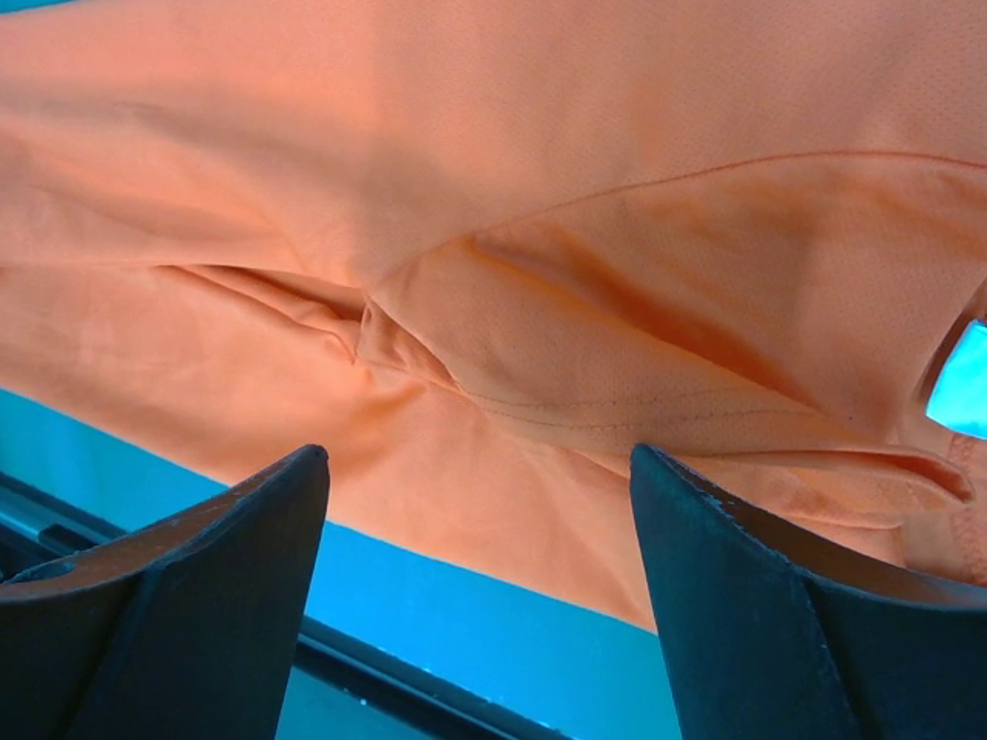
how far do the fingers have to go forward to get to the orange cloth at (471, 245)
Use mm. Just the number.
77
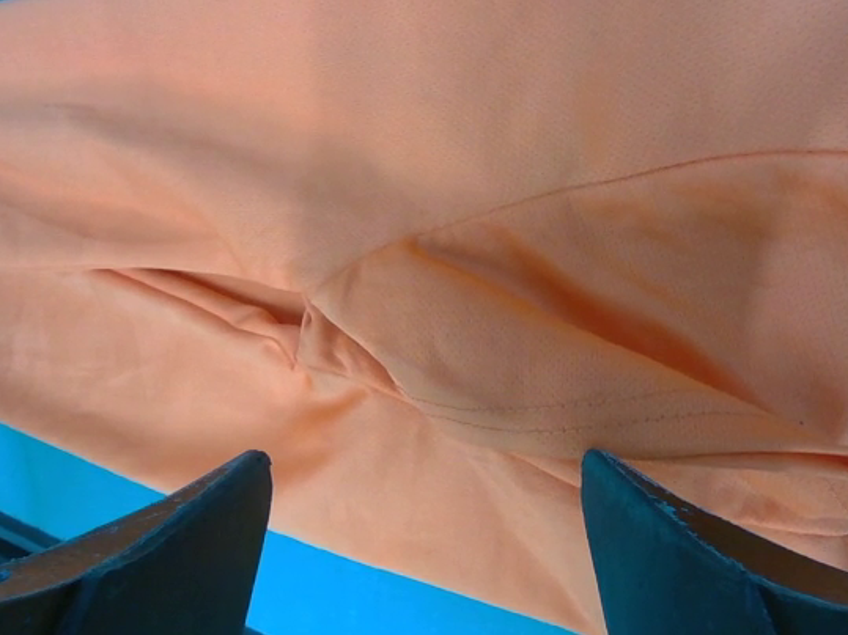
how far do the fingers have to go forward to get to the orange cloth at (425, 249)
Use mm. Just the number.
76
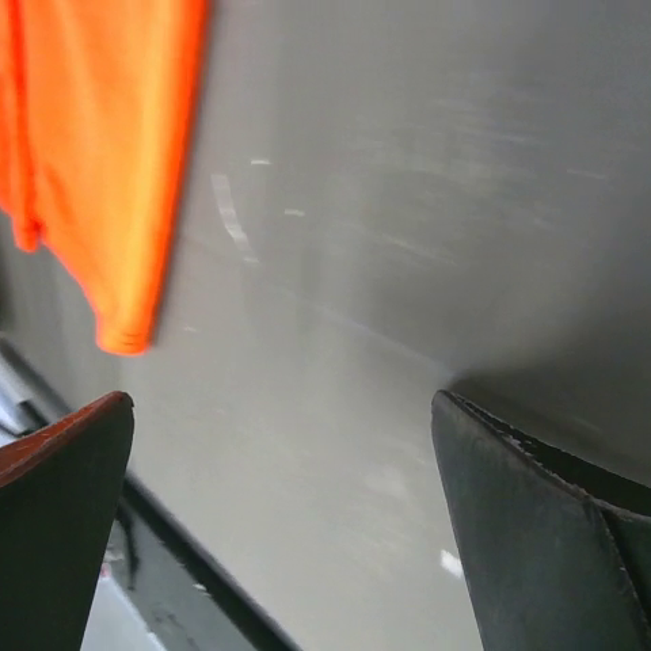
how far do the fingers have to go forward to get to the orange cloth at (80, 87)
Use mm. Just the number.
148
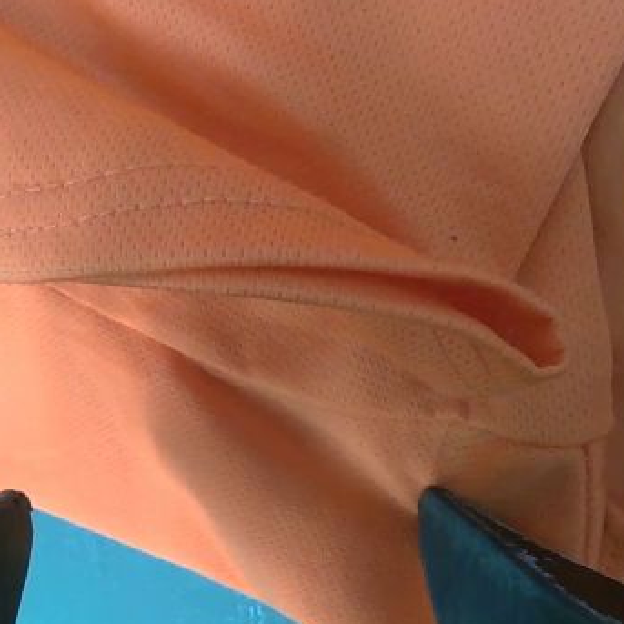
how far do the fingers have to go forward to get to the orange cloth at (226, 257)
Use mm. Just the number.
6
